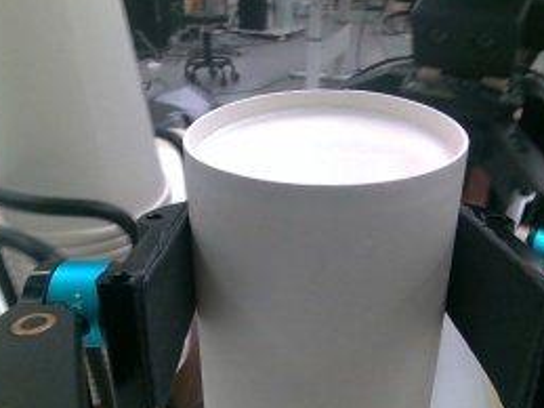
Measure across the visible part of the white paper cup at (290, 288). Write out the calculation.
Actual size ≈ 4.8 cm
Edges: (198, 293), (446, 282)
Size in pixels = √((446 - 198)² + (293 - 282)²) = 248 px
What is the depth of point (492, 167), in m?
0.180
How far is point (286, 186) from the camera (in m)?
0.069
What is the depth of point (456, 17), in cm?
17.0
